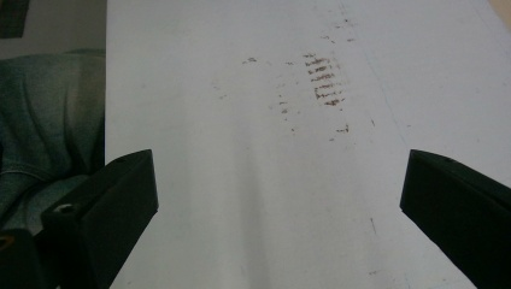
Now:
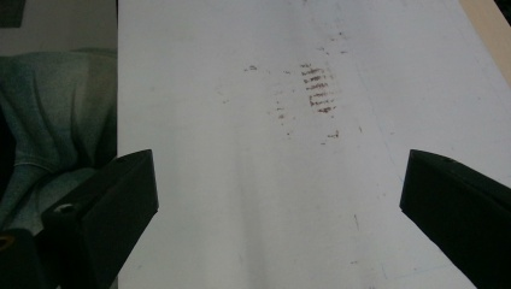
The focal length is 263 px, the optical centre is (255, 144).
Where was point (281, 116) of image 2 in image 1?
[284, 110]
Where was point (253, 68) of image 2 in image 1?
[252, 60]
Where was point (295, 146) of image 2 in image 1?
[301, 143]
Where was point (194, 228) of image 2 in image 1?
[190, 237]
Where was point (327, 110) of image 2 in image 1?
[335, 102]
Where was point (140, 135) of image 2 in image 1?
[130, 136]
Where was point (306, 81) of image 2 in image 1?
[311, 72]
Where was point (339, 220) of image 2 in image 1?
[353, 225]
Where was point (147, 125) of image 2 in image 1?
[138, 125]
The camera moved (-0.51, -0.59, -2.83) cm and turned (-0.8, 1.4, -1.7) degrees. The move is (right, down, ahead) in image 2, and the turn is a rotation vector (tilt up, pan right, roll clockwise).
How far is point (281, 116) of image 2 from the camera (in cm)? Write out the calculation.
Same point in image 1: (284, 110)
Lens distortion: small
With the camera's turn undone = (284, 110) rotated by (0.8, -1.4, 1.7) degrees = (279, 107)
Shift in y = 107 - 116 = -9 px, too small to triangulate
Depth by eye ≈ 30.8 cm
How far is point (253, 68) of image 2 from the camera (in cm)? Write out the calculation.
Same point in image 1: (252, 60)
Lens distortion: small
With the camera's turn undone = (252, 60) rotated by (0.8, -1.4, 1.7) degrees = (248, 56)
Shift in y = 56 - 68 = -12 px
Pixels from centre = 56 - 144 = -88 px
Depth = (focal length × move down - pixels from centre × move ahead) / shift = (263 × (-0.59) - (-88) × (-2.83)) / (-12) = (-155.17 - 249.04) / (-12) = -404.21 / (-12) = 33.7 cm
